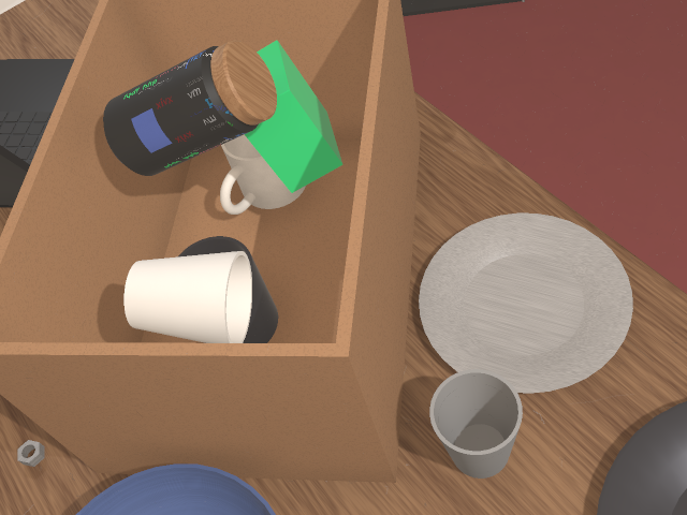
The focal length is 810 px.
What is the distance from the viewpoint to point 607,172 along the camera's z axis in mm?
1737

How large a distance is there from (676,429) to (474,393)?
160 mm

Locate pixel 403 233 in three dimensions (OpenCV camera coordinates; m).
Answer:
(0.053, -0.021, 0.719)

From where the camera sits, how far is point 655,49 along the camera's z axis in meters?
1.916

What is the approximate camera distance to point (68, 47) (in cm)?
105.8

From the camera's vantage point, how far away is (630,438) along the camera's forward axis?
2.045 ft

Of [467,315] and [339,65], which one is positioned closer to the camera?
[467,315]

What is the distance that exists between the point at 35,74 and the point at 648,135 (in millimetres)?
1298

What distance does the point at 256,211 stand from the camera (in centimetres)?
84.1

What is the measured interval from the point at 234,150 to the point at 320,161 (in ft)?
0.513

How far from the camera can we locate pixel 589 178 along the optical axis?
1.736 metres

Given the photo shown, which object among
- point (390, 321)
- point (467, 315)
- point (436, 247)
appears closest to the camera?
point (390, 321)

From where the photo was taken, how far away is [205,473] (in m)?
0.633

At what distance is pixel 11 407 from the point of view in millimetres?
764

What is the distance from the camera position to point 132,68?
2.514 feet

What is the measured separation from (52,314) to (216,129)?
18.9 centimetres

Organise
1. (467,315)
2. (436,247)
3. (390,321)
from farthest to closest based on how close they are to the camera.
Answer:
(436,247) > (467,315) > (390,321)

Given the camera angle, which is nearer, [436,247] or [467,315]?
[467,315]

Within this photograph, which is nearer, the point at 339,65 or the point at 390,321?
the point at 390,321

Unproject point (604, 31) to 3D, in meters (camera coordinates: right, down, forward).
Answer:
(0.645, -0.558, 1.981)

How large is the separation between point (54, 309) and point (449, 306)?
331 mm

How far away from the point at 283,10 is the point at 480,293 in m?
0.313

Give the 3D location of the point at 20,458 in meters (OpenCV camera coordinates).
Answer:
(-0.280, 0.175, 0.720)
